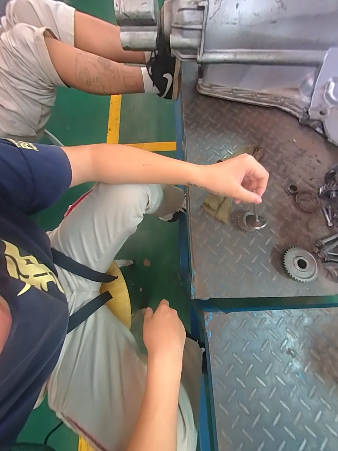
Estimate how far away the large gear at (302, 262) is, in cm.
35.2
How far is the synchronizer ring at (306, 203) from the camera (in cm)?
40.6
